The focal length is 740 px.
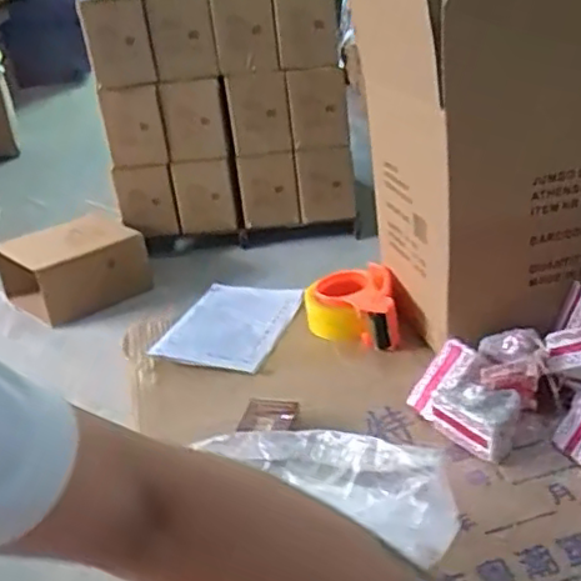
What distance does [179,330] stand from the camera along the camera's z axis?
98.2 cm

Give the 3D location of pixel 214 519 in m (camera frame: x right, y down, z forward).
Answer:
(-0.038, 0.114, 0.370)

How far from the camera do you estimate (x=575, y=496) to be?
65.3 cm

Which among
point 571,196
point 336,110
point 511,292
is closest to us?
point 571,196

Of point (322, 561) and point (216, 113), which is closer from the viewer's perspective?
point (322, 561)

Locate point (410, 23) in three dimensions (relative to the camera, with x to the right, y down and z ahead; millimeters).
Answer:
(118, -262, 725)

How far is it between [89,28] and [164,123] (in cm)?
41.7

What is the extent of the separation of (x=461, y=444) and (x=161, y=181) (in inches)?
92.87

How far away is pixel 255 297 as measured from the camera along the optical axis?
3.572 feet

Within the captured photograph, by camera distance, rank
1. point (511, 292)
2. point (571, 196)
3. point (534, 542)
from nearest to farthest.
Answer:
point (534, 542) → point (571, 196) → point (511, 292)

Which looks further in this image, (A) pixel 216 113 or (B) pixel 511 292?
(A) pixel 216 113

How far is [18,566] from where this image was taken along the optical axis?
1.473 m

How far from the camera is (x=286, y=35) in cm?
275.2

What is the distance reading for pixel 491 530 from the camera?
64.0 centimetres

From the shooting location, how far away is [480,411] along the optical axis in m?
0.698

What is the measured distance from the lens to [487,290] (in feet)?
2.906

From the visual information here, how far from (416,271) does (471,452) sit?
0.839ft

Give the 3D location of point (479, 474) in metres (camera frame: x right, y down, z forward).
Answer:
(0.182, 0.177, 0.695)

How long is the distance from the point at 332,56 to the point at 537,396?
2.215 meters

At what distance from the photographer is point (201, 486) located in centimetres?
37.6

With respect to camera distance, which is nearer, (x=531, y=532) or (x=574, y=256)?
(x=531, y=532)

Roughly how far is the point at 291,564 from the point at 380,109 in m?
0.620

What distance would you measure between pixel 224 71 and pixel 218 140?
0.847 feet
